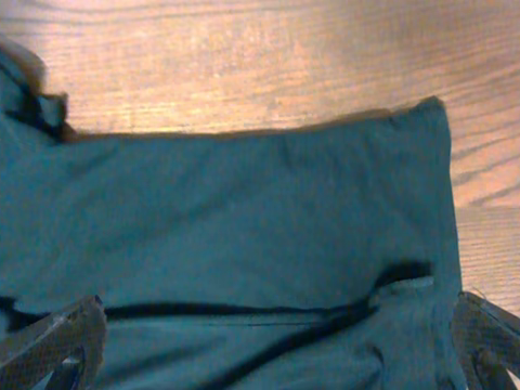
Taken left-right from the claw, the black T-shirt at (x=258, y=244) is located 0.7 inches to the left.
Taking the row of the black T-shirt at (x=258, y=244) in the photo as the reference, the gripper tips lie below it.
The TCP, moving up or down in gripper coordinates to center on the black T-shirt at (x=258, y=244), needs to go 4.3 inches down.
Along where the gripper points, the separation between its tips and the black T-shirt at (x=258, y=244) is 8.2 inches.
